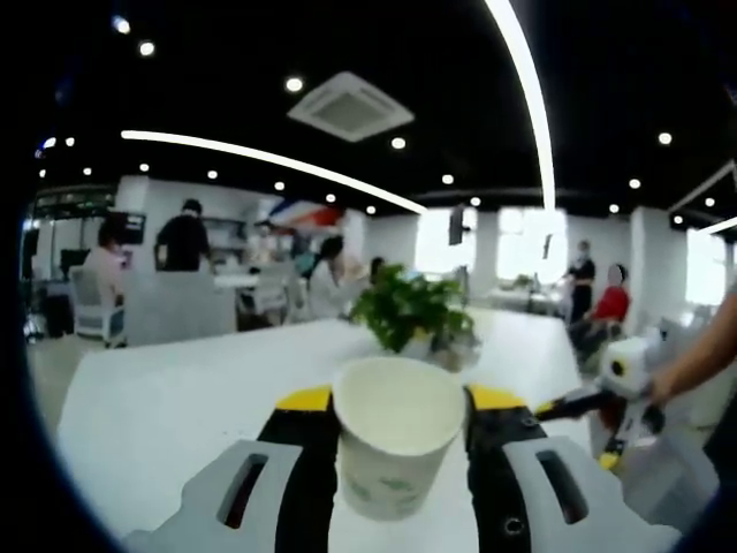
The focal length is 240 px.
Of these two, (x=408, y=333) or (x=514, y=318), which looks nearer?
(x=408, y=333)

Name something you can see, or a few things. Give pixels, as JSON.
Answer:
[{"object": "paper cup", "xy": [395, 436]}, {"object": "white table", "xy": [173, 403]}]

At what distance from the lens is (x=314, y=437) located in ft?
0.242

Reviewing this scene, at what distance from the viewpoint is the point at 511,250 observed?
196.43 inches

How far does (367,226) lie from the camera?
7.086 meters

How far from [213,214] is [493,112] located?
501.7cm

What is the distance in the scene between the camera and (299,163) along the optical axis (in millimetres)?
3316

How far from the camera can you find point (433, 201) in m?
5.941

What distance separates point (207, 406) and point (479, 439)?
0.577 meters

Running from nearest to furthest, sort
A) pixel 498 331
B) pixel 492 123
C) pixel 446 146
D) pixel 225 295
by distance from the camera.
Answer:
pixel 498 331
pixel 225 295
pixel 492 123
pixel 446 146

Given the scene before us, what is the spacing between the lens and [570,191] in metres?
3.678

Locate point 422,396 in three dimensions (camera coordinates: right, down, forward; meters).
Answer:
(0.014, 0.054, 0.109)

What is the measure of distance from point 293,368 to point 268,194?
5329mm

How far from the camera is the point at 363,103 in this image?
1.754 meters

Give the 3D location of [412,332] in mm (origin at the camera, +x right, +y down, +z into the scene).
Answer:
(57, 144, 720)

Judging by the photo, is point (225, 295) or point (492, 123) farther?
point (492, 123)

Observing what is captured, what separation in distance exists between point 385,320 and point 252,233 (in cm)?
493.0

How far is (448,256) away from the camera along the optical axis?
577.8 centimetres
